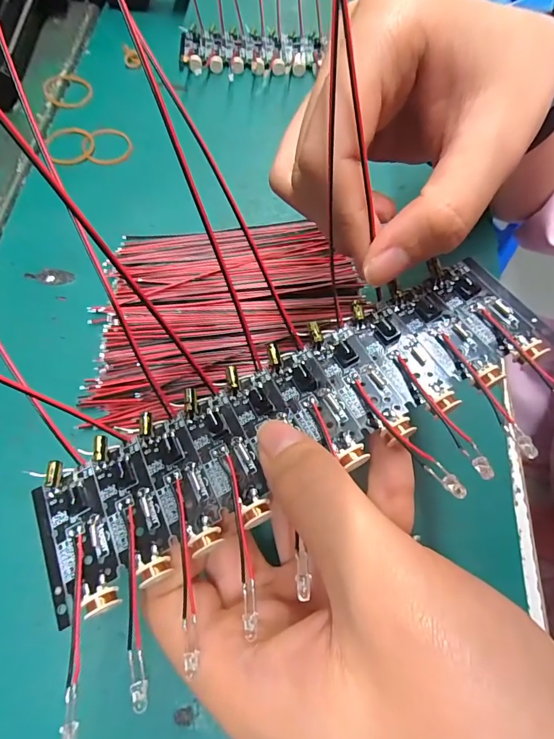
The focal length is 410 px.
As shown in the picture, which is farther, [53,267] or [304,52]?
[304,52]

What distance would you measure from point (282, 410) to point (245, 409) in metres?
0.012

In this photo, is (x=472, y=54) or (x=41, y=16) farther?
(x=41, y=16)

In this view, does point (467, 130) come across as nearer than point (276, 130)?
Yes

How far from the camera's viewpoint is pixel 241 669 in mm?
90

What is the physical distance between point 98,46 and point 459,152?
1.082ft

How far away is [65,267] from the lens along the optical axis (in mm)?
235

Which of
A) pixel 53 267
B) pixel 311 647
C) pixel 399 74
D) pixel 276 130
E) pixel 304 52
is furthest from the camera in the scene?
pixel 304 52

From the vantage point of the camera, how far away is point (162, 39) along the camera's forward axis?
315 mm

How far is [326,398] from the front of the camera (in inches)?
5.05

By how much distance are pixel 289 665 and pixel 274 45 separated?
0.395m

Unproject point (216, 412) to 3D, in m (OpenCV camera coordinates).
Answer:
(-0.020, 0.014, 0.131)

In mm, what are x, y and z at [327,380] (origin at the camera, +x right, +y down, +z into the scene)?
(16, 4, 131)

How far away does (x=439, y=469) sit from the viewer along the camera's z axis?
0.324 feet

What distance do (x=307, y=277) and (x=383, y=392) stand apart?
5.8 centimetres

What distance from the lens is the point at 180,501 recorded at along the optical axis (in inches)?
4.71

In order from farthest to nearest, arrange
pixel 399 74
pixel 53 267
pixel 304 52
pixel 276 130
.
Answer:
pixel 304 52 → pixel 276 130 → pixel 53 267 → pixel 399 74

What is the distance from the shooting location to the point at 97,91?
11.55 inches

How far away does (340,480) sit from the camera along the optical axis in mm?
96

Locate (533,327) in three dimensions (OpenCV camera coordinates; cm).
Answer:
(8.0, -1.3, 12.8)

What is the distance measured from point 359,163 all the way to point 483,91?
0.041 meters

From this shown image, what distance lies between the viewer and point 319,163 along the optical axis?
0.392 ft

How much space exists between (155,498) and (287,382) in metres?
0.054
